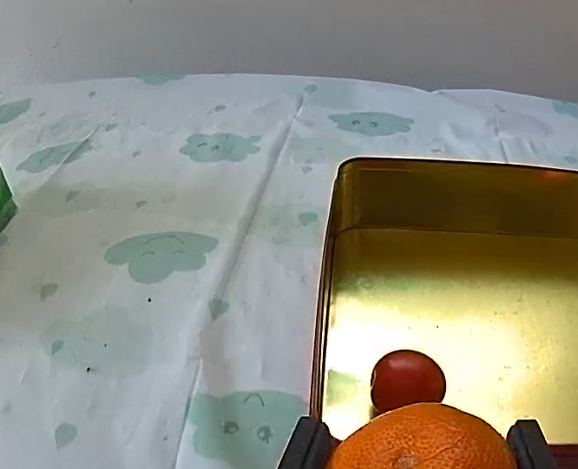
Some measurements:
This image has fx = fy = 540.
Q1. how much further back is the point at (254, 29) compared to the point at (465, 336)
[centimeters] Format: JSON
A1. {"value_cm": 37.2}

Q2. how much further back is the point at (339, 219) compared to the point at (180, 459)
[centimeters] Format: JSON
A2. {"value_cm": 9.3}

Q3. how much further back is the point at (111, 275) compared to the point at (60, 450)
[centimeters] Format: JSON
A3. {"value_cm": 9.0}

Q4. Find the distance between the point at (479, 37) and the camera. [centimeters] Format: JSON
A4. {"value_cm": 56.0}

Q5. The point at (254, 29) to the point at (339, 219), how far? [centimeters] Format: JSON
A5. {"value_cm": 40.8}

Q6. how far is it the point at (465, 336) to the point at (479, 37)
[centimeters] Format: JSON
A6. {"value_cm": 43.9}

